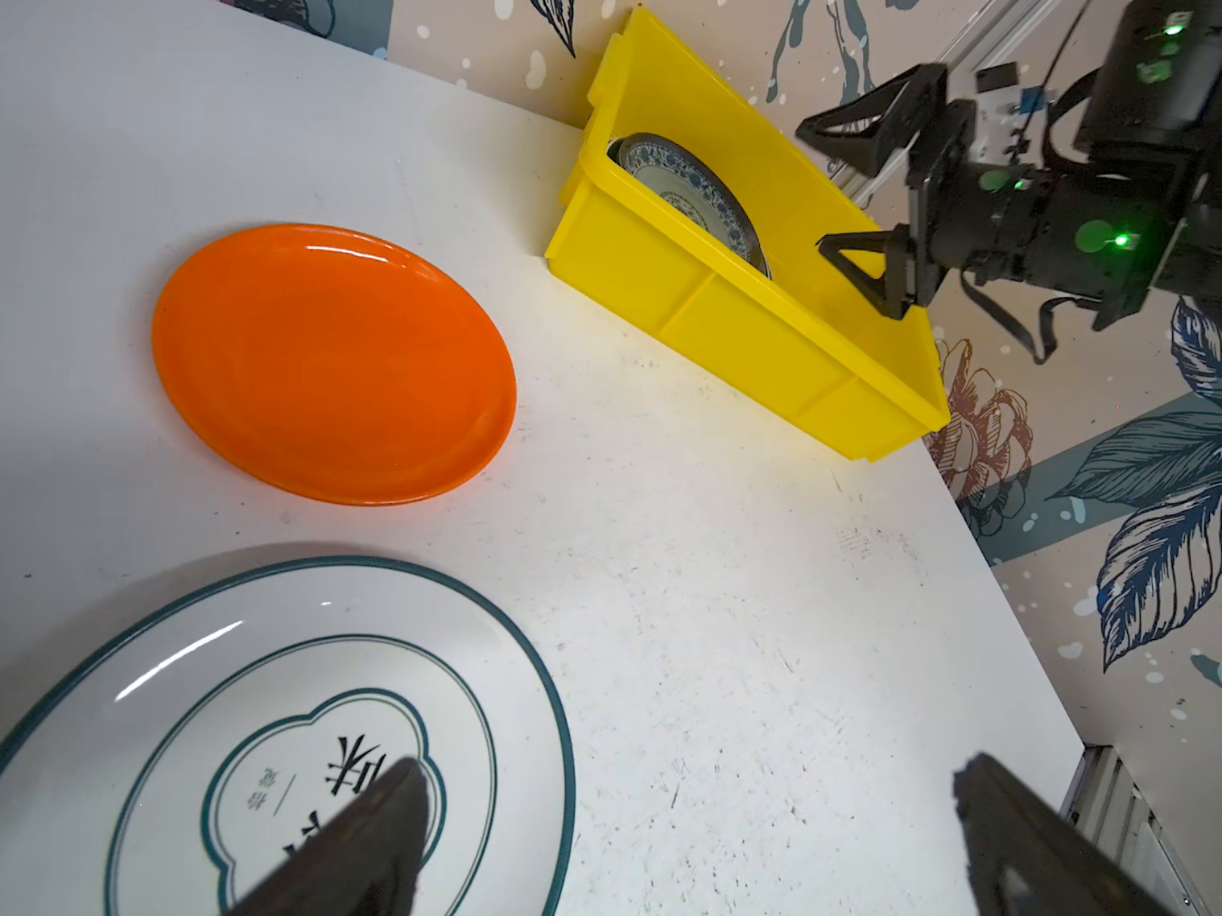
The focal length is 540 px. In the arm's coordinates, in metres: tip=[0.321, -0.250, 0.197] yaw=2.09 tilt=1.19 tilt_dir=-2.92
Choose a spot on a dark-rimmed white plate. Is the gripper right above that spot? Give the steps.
Dark-rimmed white plate: at (88, 754)
Where the gripper would land: (417, 842)
Offset right in the picture: about -0.106 m
Offset up in the picture: about 0.018 m
Picture right, in the arm's axes = (cos(yaw), sin(yaw)) = (cos(2.09), sin(2.09)) = (-0.496, 0.868)
Picture up, in the arm's axes = (-sin(yaw), cos(yaw)) = (-0.868, -0.496)
Move = offset right * picture right + offset up * picture up = -0.106 * (-0.496, 0.868) + 0.018 * (-0.868, -0.496) = (0.037, -0.101) m
Goal = tip + move = (0.321, -0.250) + (0.037, -0.101) = (0.358, -0.351) m
Distance to move = sqrt(0.037^2 + (-0.101)^2) = 0.108 m
Lined up (within 0.02 m)? 0.108 >= 0.02, so no
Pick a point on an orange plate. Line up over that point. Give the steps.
Orange plate: at (330, 364)
Where the gripper would land: (417, 842)
Offset right in the picture: about -0.095 m
Offset up in the picture: about 0.185 m
Picture right, in the arm's axes = (cos(yaw), sin(yaw)) = (cos(2.09), sin(2.09)) = (-0.496, 0.868)
Picture up, in the arm's axes = (-sin(yaw), cos(yaw)) = (-0.868, -0.496)
Move = offset right * picture right + offset up * picture up = -0.095 * (-0.496, 0.868) + 0.185 * (-0.868, -0.496) = (-0.113, -0.174) m
Goal = tip + move = (0.321, -0.250) + (-0.113, -0.174) = (0.208, -0.424) m
Distance to move = sqrt((-0.113)^2 + (-0.174)^2) = 0.207 m
Lined up before moving (within 0.02 m)? 0.207 >= 0.02, so no
